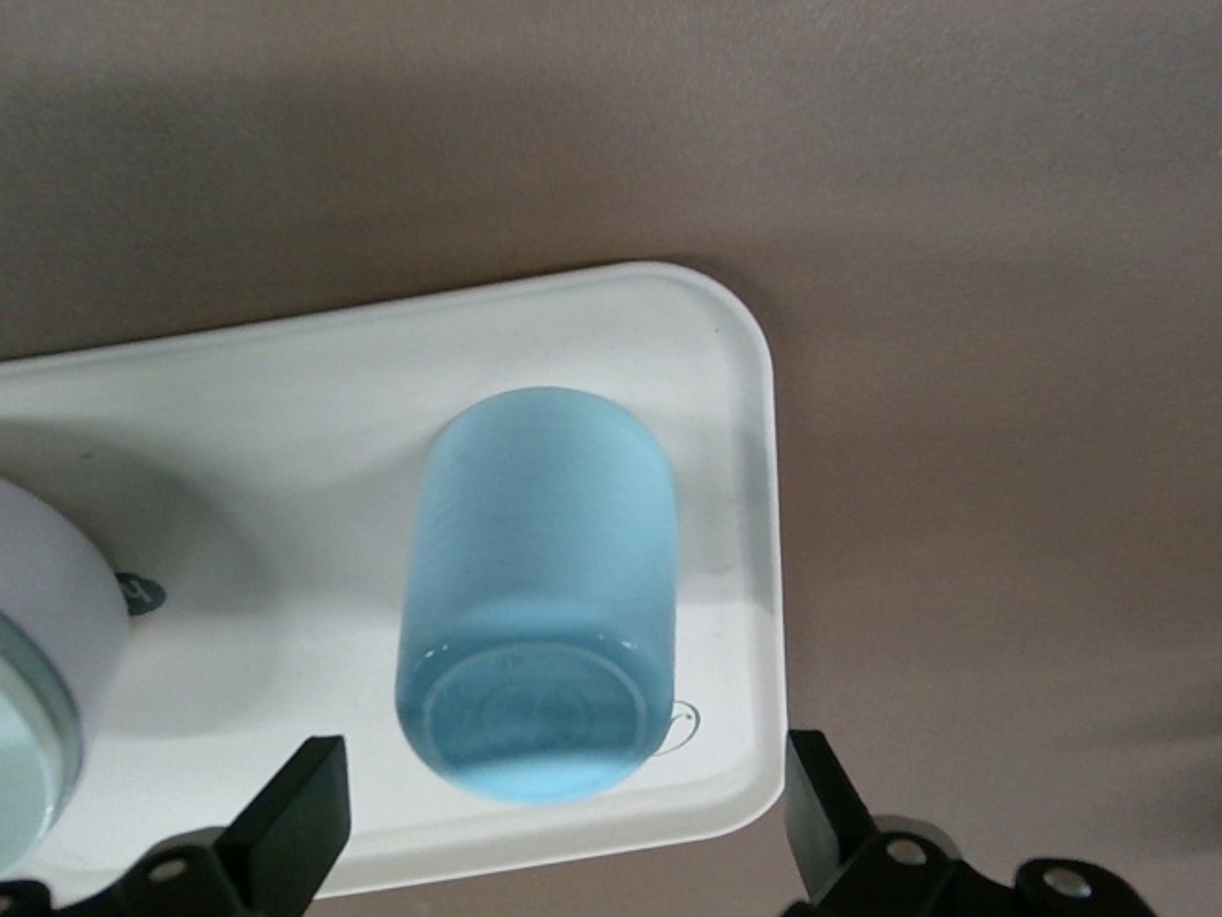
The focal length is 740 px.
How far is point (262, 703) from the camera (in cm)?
25.4
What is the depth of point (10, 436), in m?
0.203
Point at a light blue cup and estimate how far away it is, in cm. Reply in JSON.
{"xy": [537, 650], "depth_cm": 13.5}
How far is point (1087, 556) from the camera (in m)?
0.251
